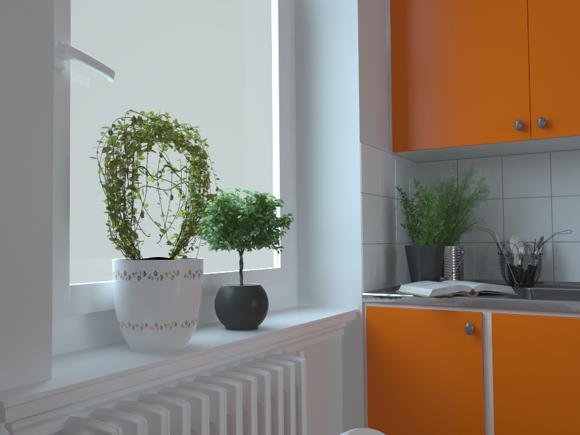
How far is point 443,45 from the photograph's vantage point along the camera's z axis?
2.32m

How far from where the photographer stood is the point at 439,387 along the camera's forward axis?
1.97m

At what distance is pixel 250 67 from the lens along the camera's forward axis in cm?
197

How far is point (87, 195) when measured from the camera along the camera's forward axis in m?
1.34

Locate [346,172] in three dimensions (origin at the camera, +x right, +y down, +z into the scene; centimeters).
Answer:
(21, -17, 216)

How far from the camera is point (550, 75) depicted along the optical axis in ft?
6.98

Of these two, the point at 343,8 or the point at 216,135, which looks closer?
the point at 216,135

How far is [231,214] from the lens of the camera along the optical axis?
62.8 inches

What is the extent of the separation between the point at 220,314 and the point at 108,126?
59 centimetres

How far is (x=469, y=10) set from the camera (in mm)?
2273

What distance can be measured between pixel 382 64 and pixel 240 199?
1.05 meters

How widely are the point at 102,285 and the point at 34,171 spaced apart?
42 centimetres

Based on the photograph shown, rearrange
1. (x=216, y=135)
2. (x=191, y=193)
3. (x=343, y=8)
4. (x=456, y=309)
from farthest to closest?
(x=343, y=8)
(x=456, y=309)
(x=216, y=135)
(x=191, y=193)

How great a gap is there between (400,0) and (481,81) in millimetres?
492

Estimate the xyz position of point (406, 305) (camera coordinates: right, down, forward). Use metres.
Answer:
(0.41, 0.31, 2.05)

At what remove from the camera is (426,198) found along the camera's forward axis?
2.27 metres

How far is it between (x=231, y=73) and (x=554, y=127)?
116cm

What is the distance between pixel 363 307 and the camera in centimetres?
213

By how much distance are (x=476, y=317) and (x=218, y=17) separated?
1.27 metres

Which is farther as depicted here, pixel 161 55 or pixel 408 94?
pixel 408 94

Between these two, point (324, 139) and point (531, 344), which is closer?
point (531, 344)

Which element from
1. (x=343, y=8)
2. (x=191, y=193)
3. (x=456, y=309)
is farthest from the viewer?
(x=343, y=8)

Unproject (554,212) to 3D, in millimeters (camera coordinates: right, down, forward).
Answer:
(1080, -19, 2440)
